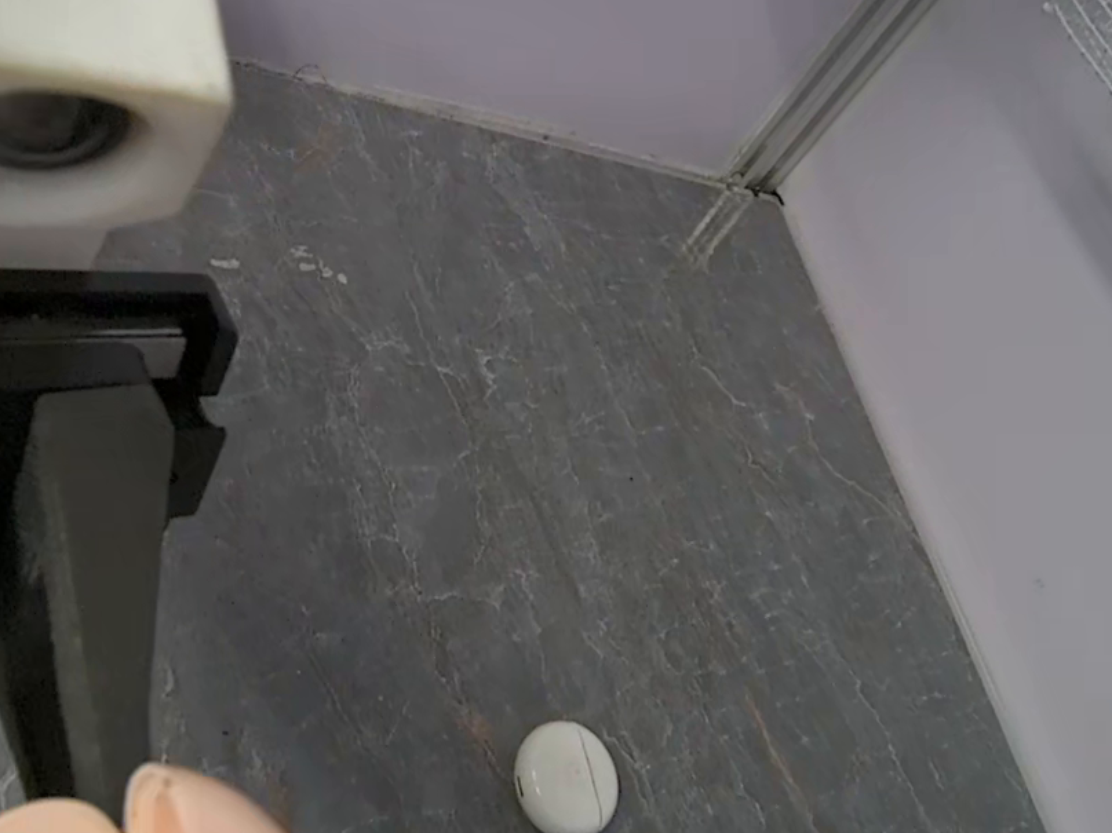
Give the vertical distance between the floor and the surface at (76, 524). 26.5 cm.
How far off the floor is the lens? 39.4 cm.
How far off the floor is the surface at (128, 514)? 26.4 cm.
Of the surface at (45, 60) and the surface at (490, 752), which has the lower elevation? The surface at (490, 752).
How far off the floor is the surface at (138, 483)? 26.4 cm.
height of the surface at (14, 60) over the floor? 33.6 cm.
